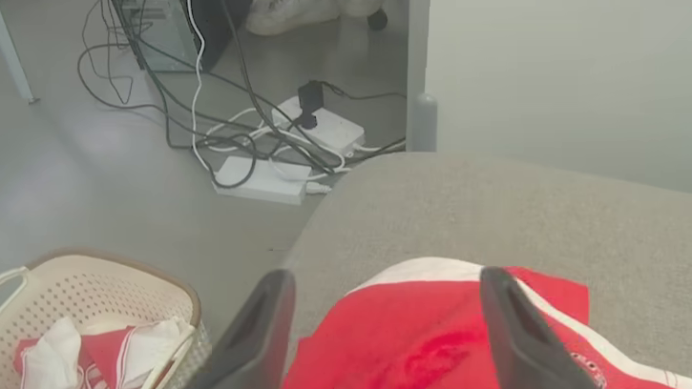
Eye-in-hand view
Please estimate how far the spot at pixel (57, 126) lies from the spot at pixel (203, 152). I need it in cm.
~44.0 cm
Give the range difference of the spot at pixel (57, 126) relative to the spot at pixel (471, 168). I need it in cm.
~81.7 cm
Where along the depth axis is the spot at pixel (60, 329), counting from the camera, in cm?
~67.4 cm
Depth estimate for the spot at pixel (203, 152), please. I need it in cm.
~113.5 cm
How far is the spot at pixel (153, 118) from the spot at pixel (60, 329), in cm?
~70.9 cm
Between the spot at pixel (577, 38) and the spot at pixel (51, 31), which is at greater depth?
The spot at pixel (51, 31)
